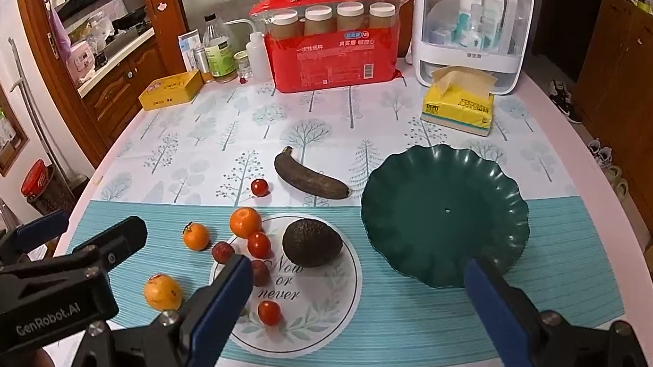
Q: If a push sent the dark avocado sliding toward the yellow tissue pack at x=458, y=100, which direction would it head from the camera's viewpoint, left or right?
A: right
Q: Turn the image upside down: which of the yellow tissue pack or the dark avocado would now appear higher?
A: the dark avocado
Q: If my eyes are on the dark avocado and I'm where the camera is, should I glance left or right to spot the yellow tissue pack?
A: right
Q: If a hook dragged the white plastic storage case at x=471, y=11 horizontally until it lined up with the picture's centre, would it move right or left?
A: left
Q: If a gripper carried one of them right in front of its camera, which would leave more of the scene visible, the yellow tissue pack or the dark green scalloped bowl at x=437, y=206?
A: the yellow tissue pack
Q: With +z pointing forward from the camera, does the yellow tissue pack have the lesser z coordinate compared with the dark avocado?
A: no
